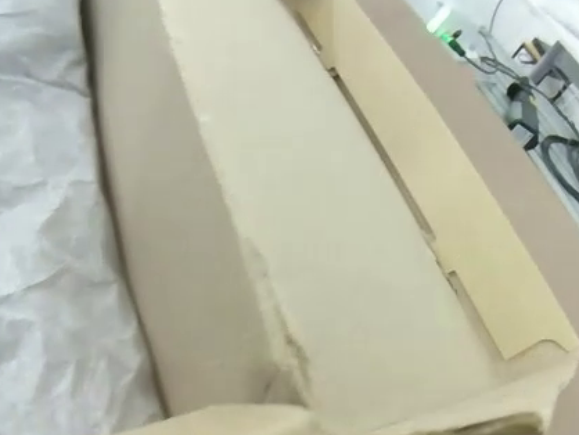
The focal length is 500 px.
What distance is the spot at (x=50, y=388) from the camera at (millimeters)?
104

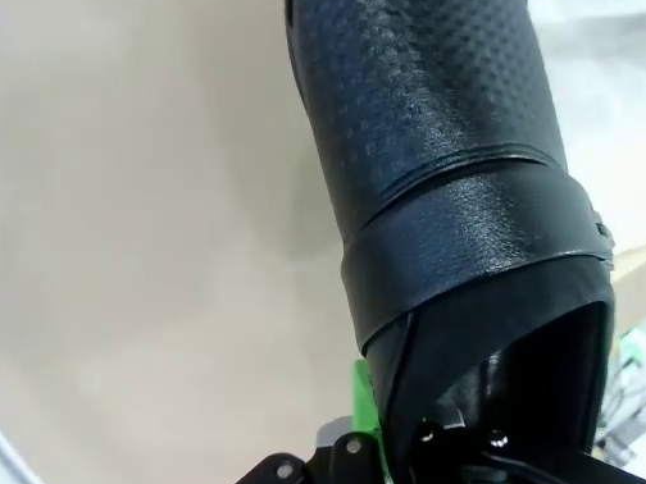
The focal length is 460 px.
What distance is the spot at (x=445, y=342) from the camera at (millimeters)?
89

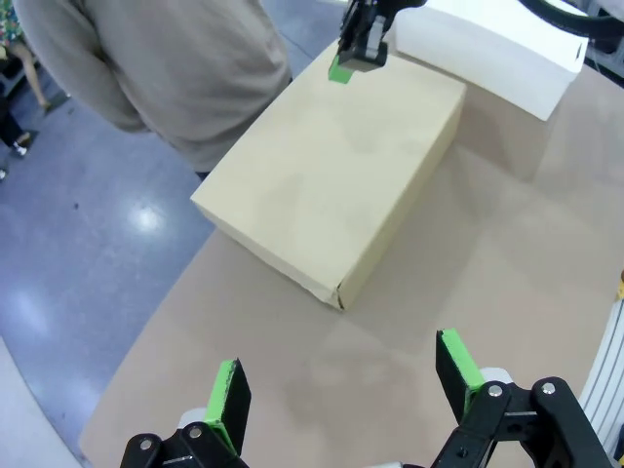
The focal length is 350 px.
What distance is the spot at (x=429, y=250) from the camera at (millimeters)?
475

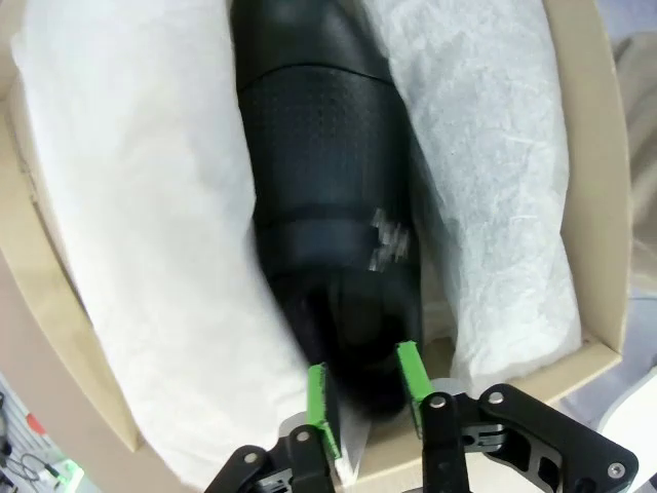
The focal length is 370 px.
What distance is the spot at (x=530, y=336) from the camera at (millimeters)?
207

